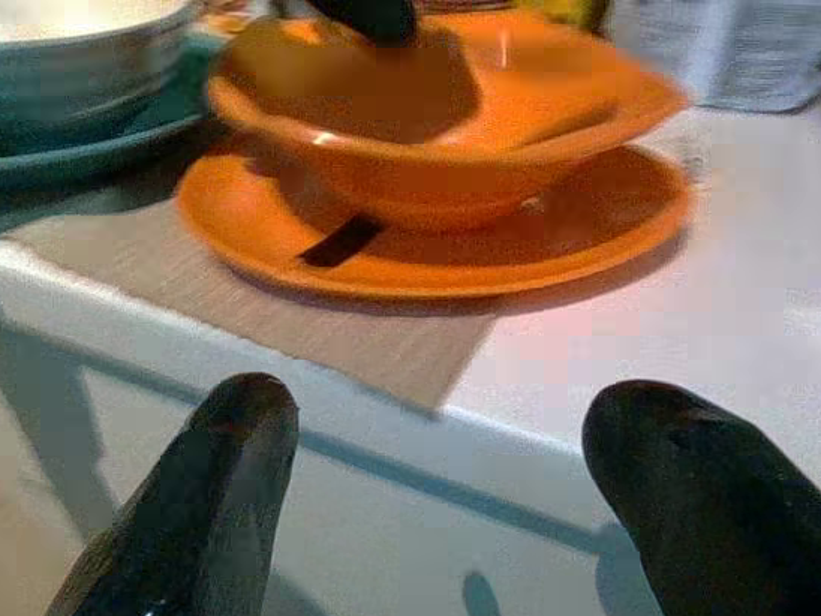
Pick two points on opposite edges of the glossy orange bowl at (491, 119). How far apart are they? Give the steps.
Actual span ≈ 15.7 cm
Opposite edges: (245, 130), (673, 112)
Span in the image = √((673 − 245)² + (130 − 112)²) = 428 px
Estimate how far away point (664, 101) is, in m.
0.23
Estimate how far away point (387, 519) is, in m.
0.25
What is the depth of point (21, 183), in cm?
27.2
